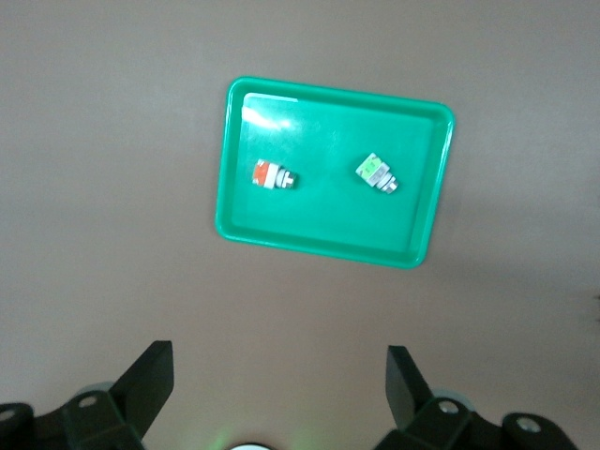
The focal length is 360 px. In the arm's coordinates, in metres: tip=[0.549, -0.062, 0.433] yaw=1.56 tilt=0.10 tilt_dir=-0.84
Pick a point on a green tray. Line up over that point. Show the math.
Green tray: at (328, 235)
Where the gripper would land: (317, 225)
Offset right in the picture ~ 0.018 m
Offset up in the picture ~ -0.018 m
Picture right, in the arm's axes = (cos(yaw), sin(yaw)) = (cos(1.56), sin(1.56)) = (0.011, 1.000)
Picture up, in the arm's axes = (-sin(yaw), cos(yaw)) = (-1.000, 0.011)
Move = offset right * picture right + offset up * picture up = 0.018 * (0.011, 1.000) + (-0.018) * (-1.000, 0.011) = (0.018, 0.018) m
Target = tip + move = (0.549, -0.062) + (0.018, 0.018) = (0.567, -0.044) m
Distance to move = sqrt(0.018**2 + 0.018**2) = 0.025 m
Already lined up (within 0.02 m)? 0.025 >= 0.02, so no
